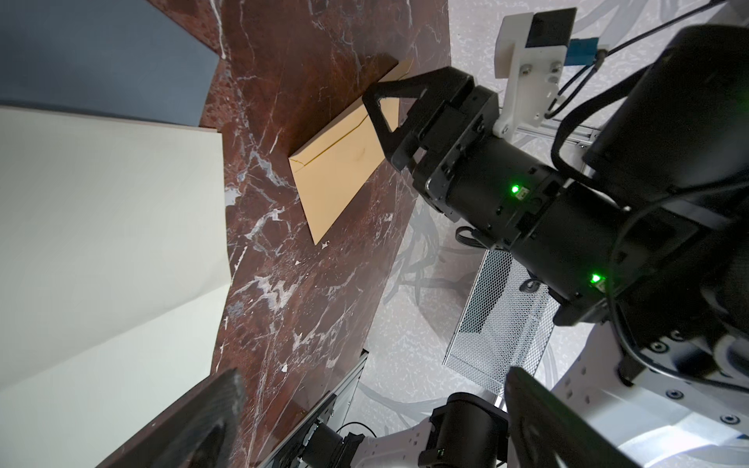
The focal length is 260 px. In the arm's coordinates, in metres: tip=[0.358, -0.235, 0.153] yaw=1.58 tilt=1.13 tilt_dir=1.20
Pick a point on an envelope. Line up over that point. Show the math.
Envelope: at (339, 158)
Going straight down, the gripper lands at: (139, 246)
Gap right in the image ≈ 0.184 m
Gap up in the image ≈ -0.051 m (measured in the arm's xy plane; from this camera angle, the point appears above the landing spot)
Image right, in the arm's axes = (cos(yaw), sin(yaw)) = (cos(1.58), sin(1.58)) = (-0.009, 1.000)
Image up, in the arm's axes = (-sin(yaw), cos(yaw)) = (-1.000, -0.009)
Move = gap right · image right + gap up · image up = 0.184 · (-0.009, 1.000) + (-0.051) · (-1.000, -0.009) = (0.049, 0.184) m
Goal = tip + move = (0.358, -0.235) + (0.049, 0.184) = (0.407, -0.051) m
Distance to move = √(0.049² + 0.184²) = 0.190 m
Lined up before moving (within 0.02 m)? 0.190 ≥ 0.02, so no
